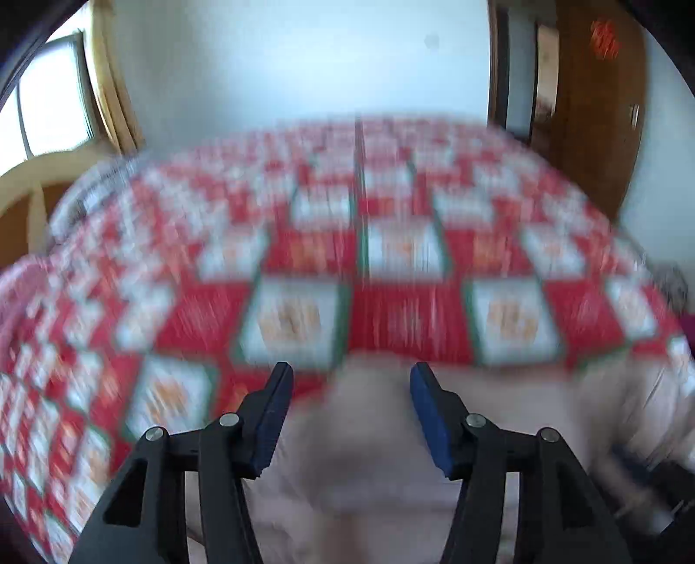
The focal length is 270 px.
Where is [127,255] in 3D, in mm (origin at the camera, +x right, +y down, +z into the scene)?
(-377, -68, 325)

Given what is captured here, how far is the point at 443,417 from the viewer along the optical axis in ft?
0.250

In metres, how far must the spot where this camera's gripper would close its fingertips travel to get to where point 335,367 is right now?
0.052

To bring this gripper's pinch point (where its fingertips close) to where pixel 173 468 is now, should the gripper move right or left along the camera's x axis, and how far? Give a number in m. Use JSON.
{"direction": "left", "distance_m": 0.053}

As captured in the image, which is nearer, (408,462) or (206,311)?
(408,462)

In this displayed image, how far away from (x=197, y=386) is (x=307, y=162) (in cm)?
43.9

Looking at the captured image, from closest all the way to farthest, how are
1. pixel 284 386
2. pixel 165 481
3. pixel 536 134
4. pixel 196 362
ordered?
1. pixel 165 481
2. pixel 284 386
3. pixel 196 362
4. pixel 536 134

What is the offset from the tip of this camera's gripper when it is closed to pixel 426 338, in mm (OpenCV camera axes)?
(55, -4, 58)

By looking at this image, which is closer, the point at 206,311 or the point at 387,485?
the point at 387,485

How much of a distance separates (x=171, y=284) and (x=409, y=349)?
0.861ft

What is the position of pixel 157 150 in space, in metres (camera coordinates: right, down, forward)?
(-1.494, -1.126, 1.409)

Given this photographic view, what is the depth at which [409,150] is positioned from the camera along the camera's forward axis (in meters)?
0.475

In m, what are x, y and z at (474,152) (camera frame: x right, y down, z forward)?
(0.263, -0.308, 0.465)

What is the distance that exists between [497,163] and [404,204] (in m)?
0.281

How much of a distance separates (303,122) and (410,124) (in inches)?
15.35

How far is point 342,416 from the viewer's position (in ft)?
0.461

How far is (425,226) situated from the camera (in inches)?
11.16

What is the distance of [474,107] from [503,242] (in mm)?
1850

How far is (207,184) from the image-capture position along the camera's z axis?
0.468 metres

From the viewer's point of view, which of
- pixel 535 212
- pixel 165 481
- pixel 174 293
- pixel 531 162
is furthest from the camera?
pixel 531 162

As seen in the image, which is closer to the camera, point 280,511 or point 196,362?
point 280,511

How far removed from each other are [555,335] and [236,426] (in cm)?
23.1

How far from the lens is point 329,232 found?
0.944 feet

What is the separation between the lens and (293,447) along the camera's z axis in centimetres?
13.3

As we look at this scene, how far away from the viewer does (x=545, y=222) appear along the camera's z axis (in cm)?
28.1

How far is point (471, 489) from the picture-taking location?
46 mm

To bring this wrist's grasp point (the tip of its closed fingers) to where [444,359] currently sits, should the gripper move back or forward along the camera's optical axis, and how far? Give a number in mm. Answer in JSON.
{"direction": "forward", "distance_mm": 46}
